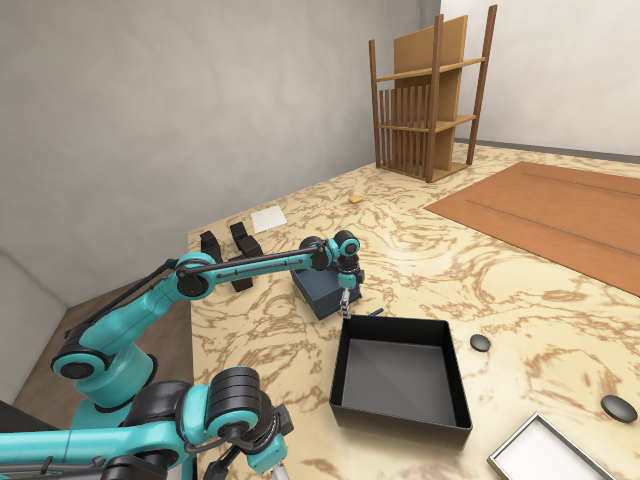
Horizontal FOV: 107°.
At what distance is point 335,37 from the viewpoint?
267.0 centimetres

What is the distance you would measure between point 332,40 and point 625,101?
2.518m

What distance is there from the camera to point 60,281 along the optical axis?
2.487 meters

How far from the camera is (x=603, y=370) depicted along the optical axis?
2.185ft

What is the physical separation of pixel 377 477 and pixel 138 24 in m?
3.182

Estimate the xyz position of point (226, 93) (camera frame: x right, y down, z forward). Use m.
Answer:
(-0.951, -1.489, 2.441)

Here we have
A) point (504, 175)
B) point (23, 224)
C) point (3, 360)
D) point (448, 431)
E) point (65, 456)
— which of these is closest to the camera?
point (65, 456)

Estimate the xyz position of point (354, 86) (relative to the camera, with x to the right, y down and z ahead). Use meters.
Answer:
(0.431, -1.917, 2.998)

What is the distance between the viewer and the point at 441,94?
168.8cm

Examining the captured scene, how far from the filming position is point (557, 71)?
5.685 ft

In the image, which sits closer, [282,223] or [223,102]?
[282,223]

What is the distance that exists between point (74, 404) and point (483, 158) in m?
3.606

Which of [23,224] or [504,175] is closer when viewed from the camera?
[504,175]

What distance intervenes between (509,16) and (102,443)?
3.018 meters

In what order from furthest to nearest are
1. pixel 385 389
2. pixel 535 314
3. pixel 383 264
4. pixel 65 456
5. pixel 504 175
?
pixel 504 175 → pixel 383 264 → pixel 535 314 → pixel 385 389 → pixel 65 456

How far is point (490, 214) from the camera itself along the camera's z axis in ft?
4.399

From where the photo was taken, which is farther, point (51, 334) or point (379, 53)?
point (379, 53)

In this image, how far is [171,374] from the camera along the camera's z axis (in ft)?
5.647

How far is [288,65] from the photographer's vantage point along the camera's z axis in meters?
2.581

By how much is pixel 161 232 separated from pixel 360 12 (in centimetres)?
332.4

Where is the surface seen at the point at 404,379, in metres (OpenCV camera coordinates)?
(0.260, 0.430, 0.739)

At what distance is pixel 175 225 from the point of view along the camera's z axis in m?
2.753

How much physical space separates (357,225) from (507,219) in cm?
79.9
